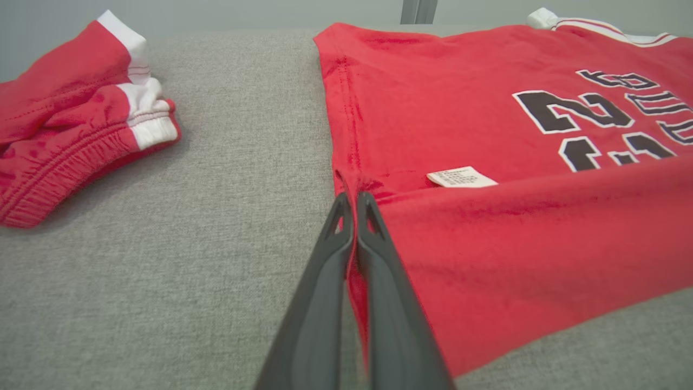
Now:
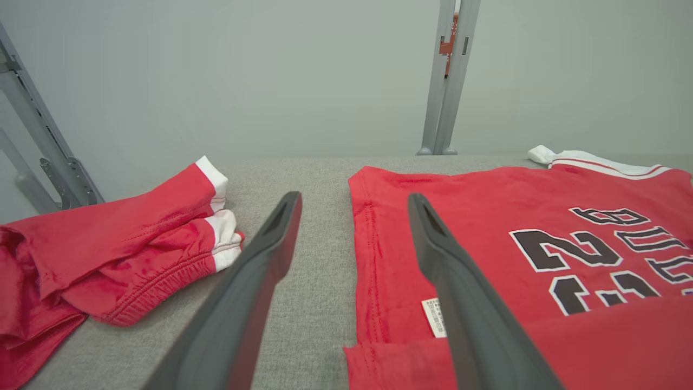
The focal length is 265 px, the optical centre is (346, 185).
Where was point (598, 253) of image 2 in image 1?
[609, 115]
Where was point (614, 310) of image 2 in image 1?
[632, 167]
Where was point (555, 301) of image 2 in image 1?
[565, 162]
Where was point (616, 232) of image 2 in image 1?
[627, 94]
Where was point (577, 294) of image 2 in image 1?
[588, 156]
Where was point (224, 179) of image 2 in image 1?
[141, 39]
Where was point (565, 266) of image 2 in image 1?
[575, 128]
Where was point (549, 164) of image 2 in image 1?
[552, 28]
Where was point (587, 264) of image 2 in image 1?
[598, 125]
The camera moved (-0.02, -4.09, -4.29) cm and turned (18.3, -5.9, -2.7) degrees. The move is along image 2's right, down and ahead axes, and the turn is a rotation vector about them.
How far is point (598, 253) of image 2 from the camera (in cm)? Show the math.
Same point in image 1: (609, 115)
Lens distortion: too large to triangulate
Depth: about 21.2 cm
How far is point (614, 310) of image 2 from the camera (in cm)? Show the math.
Same point in image 1: (632, 167)
Lens distortion: too large to triangulate
Depth: about 16.3 cm
